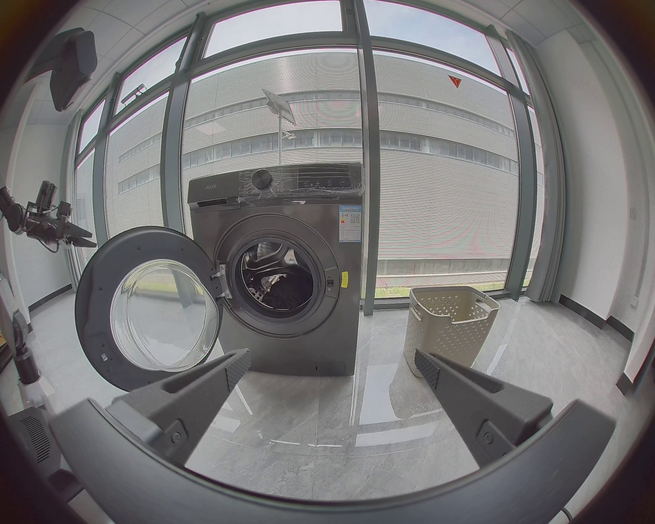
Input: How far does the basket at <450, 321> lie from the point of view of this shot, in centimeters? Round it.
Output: 54
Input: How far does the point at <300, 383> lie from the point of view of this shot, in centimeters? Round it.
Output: 66
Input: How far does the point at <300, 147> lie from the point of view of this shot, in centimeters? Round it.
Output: 103
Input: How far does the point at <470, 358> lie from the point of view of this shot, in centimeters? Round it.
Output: 60
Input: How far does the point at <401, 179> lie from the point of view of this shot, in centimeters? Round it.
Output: 103
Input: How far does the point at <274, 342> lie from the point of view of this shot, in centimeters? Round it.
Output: 64
